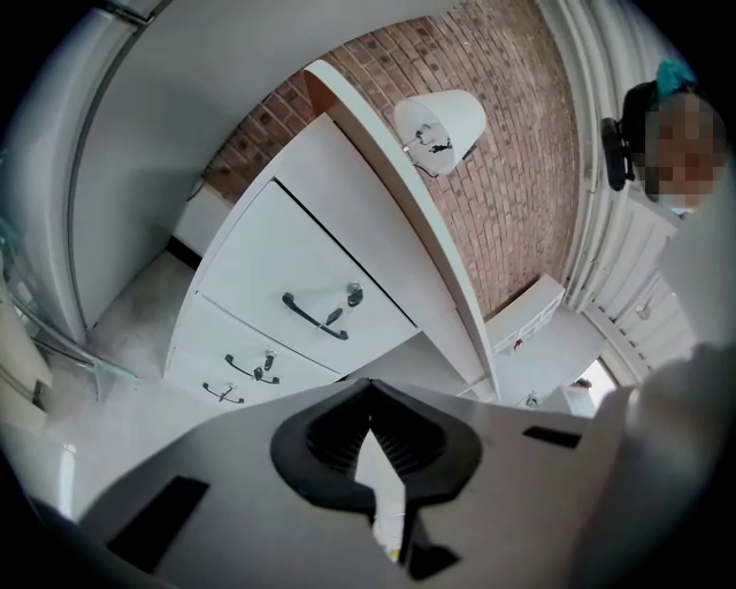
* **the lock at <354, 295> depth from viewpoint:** 8 in
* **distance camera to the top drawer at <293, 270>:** 8 in
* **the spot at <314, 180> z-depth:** 6 in
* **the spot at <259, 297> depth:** 8 in
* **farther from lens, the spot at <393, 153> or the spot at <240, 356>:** the spot at <240, 356>
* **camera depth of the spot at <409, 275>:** 9 in
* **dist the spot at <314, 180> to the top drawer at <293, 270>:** 4 in
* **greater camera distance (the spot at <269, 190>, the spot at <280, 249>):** the spot at <280, 249>
